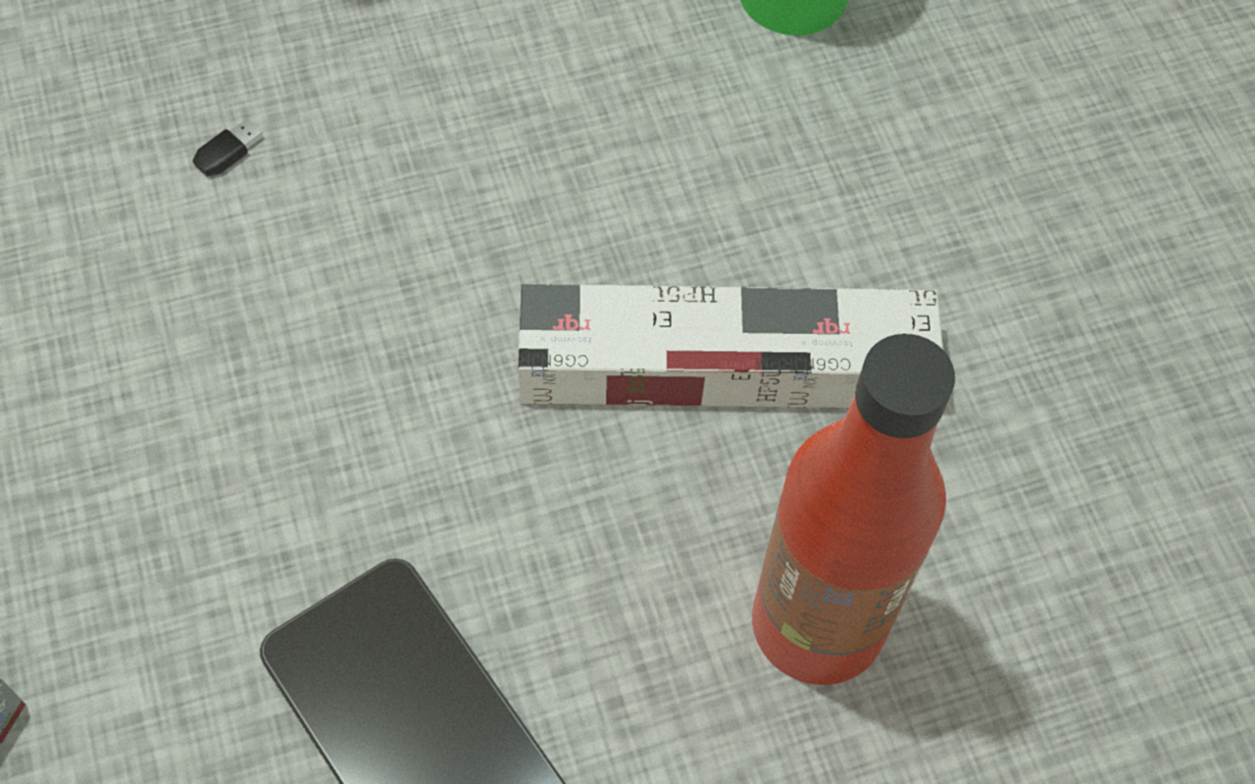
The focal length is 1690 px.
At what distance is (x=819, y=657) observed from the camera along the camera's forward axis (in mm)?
706

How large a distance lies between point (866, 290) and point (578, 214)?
15.3 centimetres

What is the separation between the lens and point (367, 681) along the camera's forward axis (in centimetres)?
72.5

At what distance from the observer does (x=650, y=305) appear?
2.569 feet

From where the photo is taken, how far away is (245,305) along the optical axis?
0.819 meters

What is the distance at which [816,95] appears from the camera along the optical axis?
886 millimetres

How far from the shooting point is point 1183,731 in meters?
0.732

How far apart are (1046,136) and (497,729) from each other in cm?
41.9

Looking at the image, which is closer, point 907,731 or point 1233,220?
point 907,731

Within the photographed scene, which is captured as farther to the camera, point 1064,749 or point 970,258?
point 970,258

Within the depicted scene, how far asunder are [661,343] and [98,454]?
0.264 m

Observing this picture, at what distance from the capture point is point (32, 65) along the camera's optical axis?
882 millimetres

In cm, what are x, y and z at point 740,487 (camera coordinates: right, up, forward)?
(5.2, -4.4, 78.0)

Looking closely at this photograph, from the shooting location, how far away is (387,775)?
70.6 cm

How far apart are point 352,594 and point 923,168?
361mm

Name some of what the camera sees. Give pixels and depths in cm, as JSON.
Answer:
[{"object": "box", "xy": [708, 343], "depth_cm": 77.5}, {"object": "plug", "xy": [226, 148], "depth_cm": 85.1}]

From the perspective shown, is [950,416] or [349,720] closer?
[349,720]

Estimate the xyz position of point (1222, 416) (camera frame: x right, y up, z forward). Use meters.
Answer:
(0.282, -0.012, 0.804)
